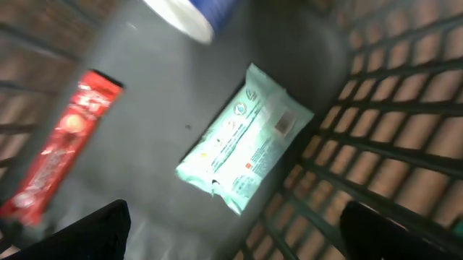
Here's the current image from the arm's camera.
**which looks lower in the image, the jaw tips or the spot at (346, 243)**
the spot at (346, 243)

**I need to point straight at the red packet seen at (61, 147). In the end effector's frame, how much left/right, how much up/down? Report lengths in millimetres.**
166 millimetres to the left and 43 millimetres down

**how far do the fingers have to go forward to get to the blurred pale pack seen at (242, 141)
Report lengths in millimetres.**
139 millimetres

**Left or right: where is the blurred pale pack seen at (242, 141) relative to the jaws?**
right

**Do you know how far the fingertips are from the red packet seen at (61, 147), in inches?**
8.4 inches

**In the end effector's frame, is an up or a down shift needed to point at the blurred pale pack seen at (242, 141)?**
down

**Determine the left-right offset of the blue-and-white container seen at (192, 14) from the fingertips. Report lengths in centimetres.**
3.2 centimetres to the left

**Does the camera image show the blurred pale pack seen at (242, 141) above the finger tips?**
yes

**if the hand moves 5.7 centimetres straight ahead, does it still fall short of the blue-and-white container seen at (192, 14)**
yes

